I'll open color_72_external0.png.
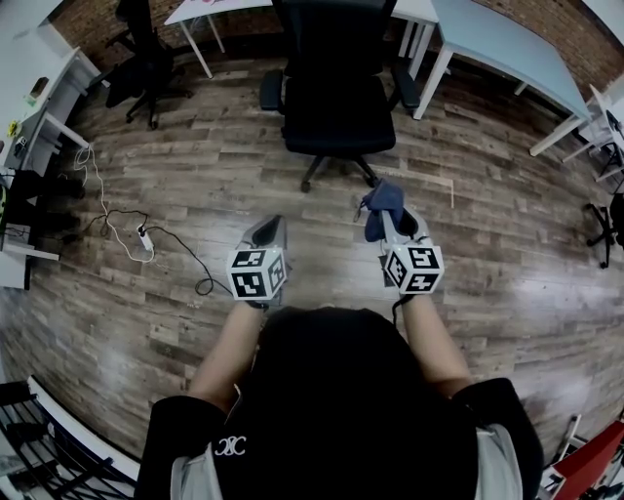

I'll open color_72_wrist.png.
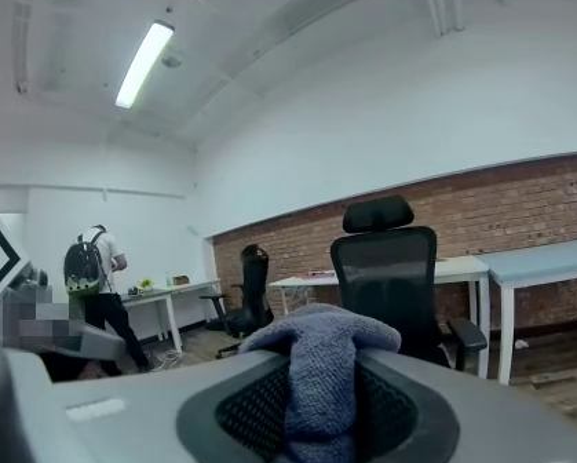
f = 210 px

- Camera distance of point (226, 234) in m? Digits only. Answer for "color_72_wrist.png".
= 3.15
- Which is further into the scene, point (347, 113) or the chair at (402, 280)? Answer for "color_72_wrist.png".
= point (347, 113)
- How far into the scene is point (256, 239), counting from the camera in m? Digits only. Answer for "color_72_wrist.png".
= 2.72
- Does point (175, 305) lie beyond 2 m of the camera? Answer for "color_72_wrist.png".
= Yes.
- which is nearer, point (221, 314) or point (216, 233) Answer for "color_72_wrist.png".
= point (221, 314)
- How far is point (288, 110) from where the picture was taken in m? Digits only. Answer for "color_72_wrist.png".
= 2.24
